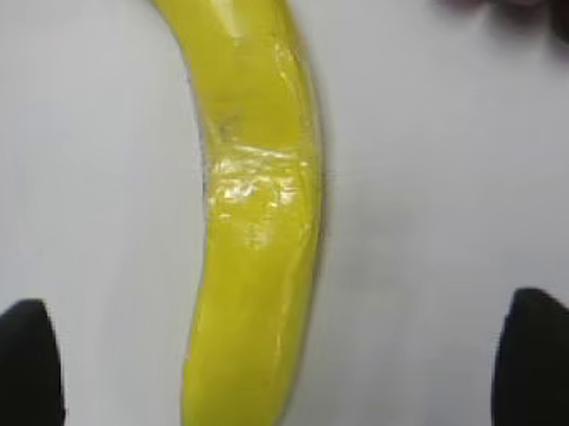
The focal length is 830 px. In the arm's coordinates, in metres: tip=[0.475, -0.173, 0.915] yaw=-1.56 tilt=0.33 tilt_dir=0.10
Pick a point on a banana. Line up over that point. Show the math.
Banana: at (243, 156)
Spot straight below the gripper: (285, 252)
Error right in the image: about -0.011 m
Error up in the image: about 0.025 m
Image right, in the arm's axes = (cos(yaw), sin(yaw)) = (cos(-1.56), sin(-1.56)) = (0.011, -1.000)
Image up, in the arm's axes = (-sin(yaw), cos(yaw)) = (1.000, 0.011)
Move = error right * image right + error up * image up = -0.011 * (0.011, -1.000) + 0.025 * (1.000, 0.011) = (0.025, 0.011) m
Goal = tip + move = (0.475, -0.173) + (0.025, 0.011) = (0.500, -0.162) m
Length of the move = sqrt(0.025^2 + 0.011^2) = 0.027 m
Lined up already (within 0.02 m)? 0.027 >= 0.02, so no
